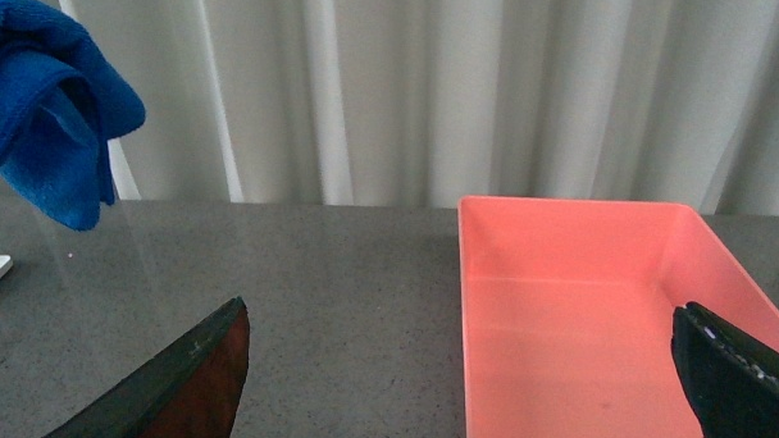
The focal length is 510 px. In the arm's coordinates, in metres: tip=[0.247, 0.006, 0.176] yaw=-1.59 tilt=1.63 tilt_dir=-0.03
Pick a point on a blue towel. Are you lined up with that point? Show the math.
Blue towel: at (67, 101)
Going straight down, the gripper lands: below the image
Error right in the image: about -0.188 m
Error up in the image: about 0.181 m
Image right, in the arm's axes = (cos(yaw), sin(yaw)) = (cos(-1.59), sin(-1.59)) = (-0.019, -1.000)
Image up, in the arm's axes = (-sin(yaw), cos(yaw)) = (1.000, -0.019)
Move = error right * image right + error up * image up = -0.188 * (-0.019, -1.000) + 0.181 * (1.000, -0.019) = (0.185, 0.185) m
Target = tip + move = (0.247, 0.006) + (0.185, 0.185) = (0.432, 0.191) m
Length of the move = sqrt(0.185^2 + 0.185^2) = 0.262 m
Lined up (within 0.02 m)? 0.262 >= 0.02, so no
